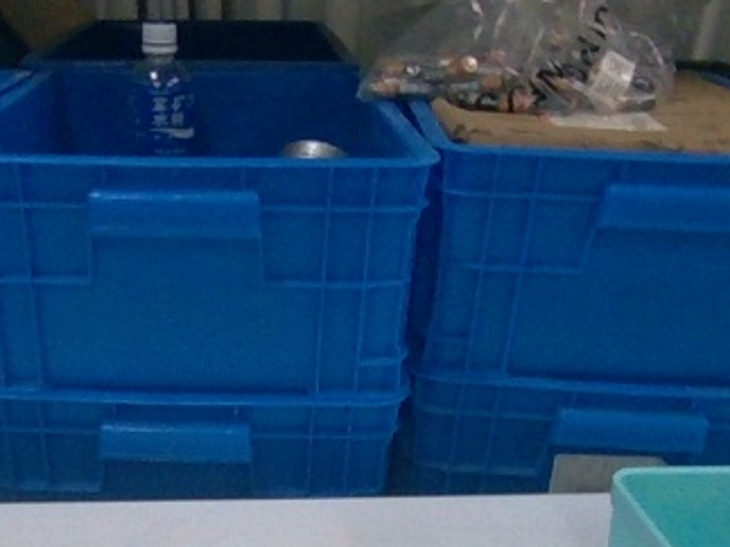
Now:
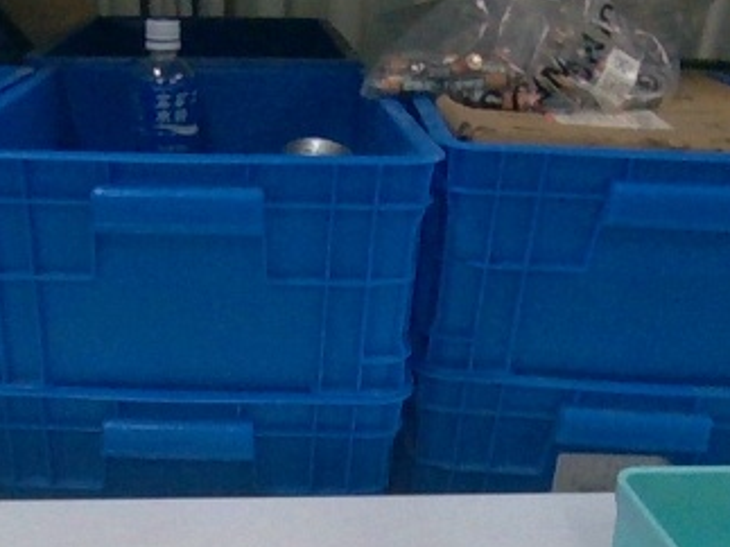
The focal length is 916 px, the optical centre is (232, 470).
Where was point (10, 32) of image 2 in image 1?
[7, 36]
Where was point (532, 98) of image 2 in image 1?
[527, 100]
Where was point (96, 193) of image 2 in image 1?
[92, 196]
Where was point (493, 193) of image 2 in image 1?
[489, 195]
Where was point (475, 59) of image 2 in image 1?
[471, 62]
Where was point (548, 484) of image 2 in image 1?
[544, 485]
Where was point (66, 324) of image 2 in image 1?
[64, 327]
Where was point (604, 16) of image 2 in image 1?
[599, 19]
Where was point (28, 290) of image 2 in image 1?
[25, 293]
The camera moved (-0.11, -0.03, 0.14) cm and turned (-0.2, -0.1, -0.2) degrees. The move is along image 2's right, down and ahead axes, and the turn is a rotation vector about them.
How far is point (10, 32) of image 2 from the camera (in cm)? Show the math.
Same point in image 1: (7, 36)
Lens distortion: small
With the camera's turn undone = (7, 36) rotated by (0.2, 0.1, 0.2) degrees = (10, 31)
Disparity in y = 31 - 32 = -1 px, too small to triangulate
Depth ≈ 127.3 cm
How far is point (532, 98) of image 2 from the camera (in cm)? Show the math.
Same point in image 1: (527, 100)
Lens distortion: small
With the camera's turn undone = (527, 100) rotated by (0.2, 0.1, 0.2) degrees = (530, 97)
Disparity in x = 530 - 532 = -2 px, too small to triangulate
Depth ≈ 73.5 cm
